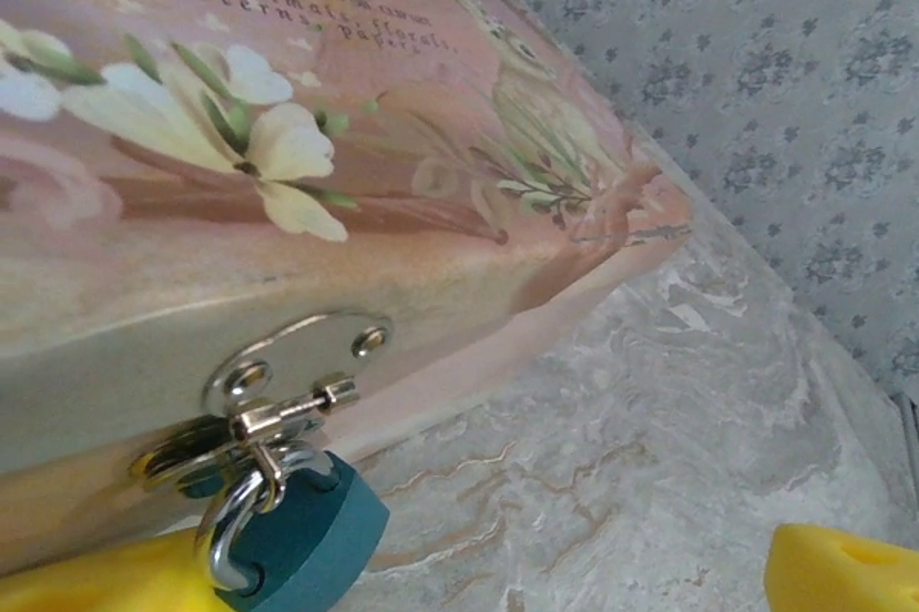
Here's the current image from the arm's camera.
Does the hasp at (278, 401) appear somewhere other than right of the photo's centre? yes
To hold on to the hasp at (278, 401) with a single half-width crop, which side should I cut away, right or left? right
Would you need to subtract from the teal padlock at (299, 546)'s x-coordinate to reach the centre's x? no
